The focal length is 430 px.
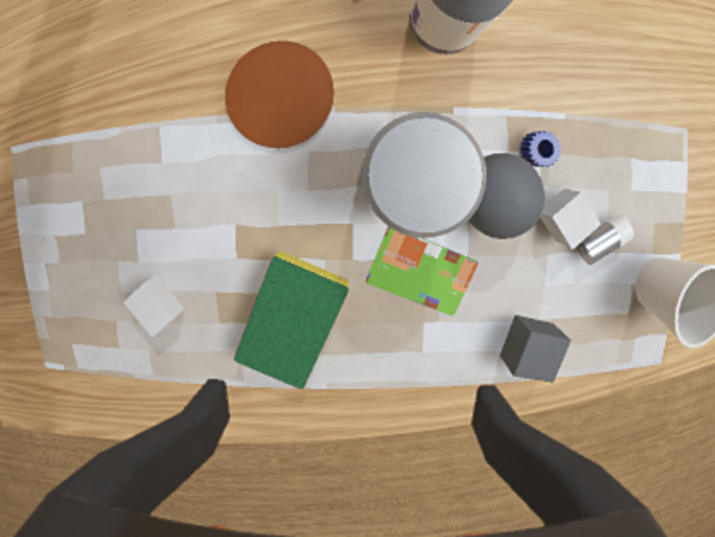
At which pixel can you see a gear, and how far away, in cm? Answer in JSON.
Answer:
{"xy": [549, 148], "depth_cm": 32.9}

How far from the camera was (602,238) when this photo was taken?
33.6 cm

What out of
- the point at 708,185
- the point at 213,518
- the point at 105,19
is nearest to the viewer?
the point at 105,19

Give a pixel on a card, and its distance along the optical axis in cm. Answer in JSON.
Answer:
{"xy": [421, 271], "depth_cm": 36.8}

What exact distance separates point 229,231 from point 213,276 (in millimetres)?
44

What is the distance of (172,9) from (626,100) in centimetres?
42.5

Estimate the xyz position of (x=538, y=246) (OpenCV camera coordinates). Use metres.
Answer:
(0.162, -0.018, 0.363)

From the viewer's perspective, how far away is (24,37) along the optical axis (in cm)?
31.1

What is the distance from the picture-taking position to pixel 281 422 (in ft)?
1.35

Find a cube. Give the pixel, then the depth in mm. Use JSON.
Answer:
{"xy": [535, 348], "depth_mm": 341}

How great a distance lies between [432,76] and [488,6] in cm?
11.7

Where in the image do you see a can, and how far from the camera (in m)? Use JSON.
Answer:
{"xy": [423, 174], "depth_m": 0.241}

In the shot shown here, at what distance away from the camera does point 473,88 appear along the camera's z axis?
0.33m

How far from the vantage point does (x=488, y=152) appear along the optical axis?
343mm

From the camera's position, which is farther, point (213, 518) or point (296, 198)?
point (213, 518)

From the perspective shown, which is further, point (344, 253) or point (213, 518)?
point (213, 518)

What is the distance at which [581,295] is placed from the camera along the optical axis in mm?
374

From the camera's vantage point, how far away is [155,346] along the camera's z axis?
0.39 metres

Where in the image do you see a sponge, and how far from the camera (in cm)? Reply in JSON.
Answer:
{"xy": [291, 319], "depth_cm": 35.1}

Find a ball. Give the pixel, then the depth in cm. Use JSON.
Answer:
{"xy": [509, 197], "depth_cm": 28.7}

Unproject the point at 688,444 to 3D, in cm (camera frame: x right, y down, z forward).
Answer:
(143.2, 76.8, 138.2)

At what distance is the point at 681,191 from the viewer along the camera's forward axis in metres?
0.35

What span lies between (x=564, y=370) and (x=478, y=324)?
11.2cm
